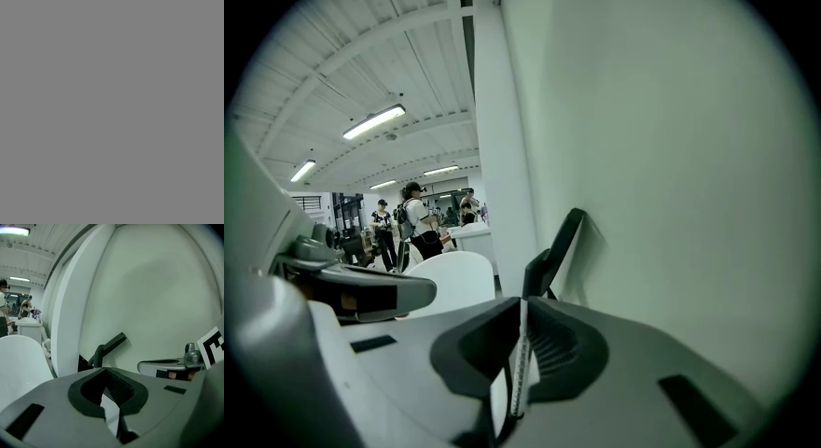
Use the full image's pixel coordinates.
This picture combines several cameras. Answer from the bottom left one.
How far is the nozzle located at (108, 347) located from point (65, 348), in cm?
About 34.7cm.
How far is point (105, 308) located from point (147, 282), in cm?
About 25.2cm.
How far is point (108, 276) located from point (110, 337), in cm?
About 39.3cm.
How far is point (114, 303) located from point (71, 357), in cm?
About 50.9cm.
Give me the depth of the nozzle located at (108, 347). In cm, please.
About 28.9cm.
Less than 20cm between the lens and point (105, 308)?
No.
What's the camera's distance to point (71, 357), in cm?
About 47.1cm.
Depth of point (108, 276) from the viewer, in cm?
About 34.4cm.
